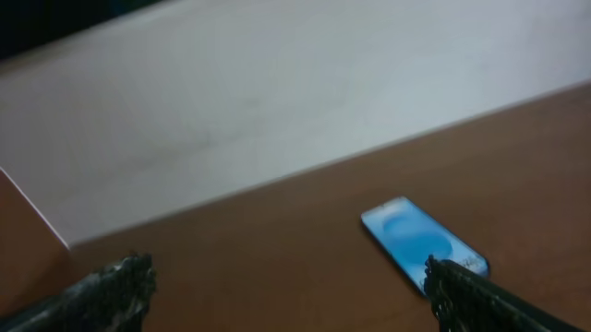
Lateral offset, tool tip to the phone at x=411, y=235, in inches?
5.6 right
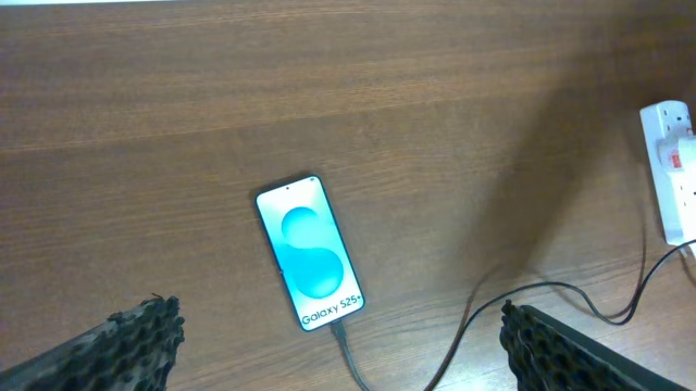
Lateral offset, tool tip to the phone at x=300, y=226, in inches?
2.0 left
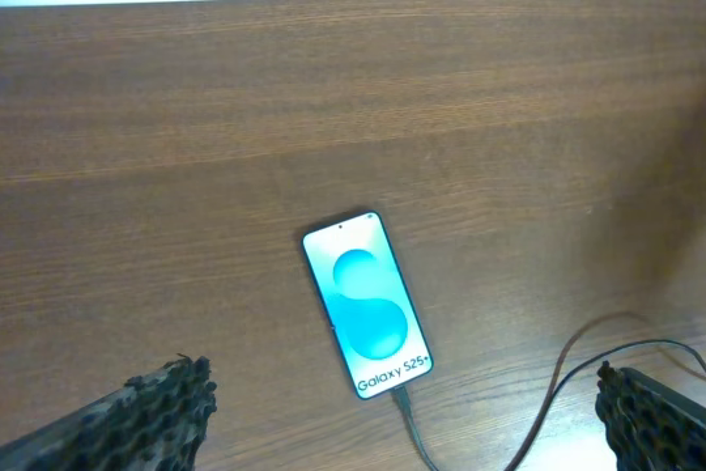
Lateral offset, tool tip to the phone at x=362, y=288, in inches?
1.8 left
